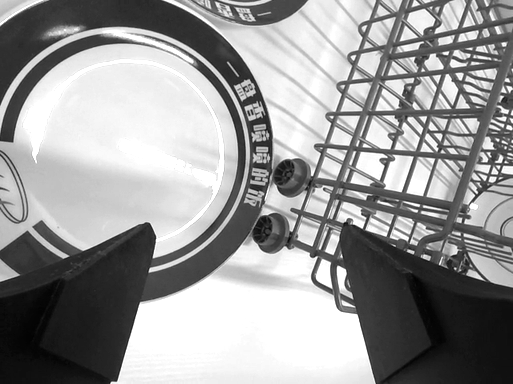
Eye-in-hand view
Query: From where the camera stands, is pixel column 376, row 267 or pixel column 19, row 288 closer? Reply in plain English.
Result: Pixel column 19, row 288, it seems.
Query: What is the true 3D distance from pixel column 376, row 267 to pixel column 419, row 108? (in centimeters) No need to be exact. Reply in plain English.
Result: approx 39 cm
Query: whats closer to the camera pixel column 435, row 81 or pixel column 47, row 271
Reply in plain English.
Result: Pixel column 47, row 271 is closer to the camera.
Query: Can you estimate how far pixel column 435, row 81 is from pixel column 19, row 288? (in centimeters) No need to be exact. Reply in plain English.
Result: 49 cm or so.
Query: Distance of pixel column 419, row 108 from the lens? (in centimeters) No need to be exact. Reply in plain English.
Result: Roughly 42 cm.
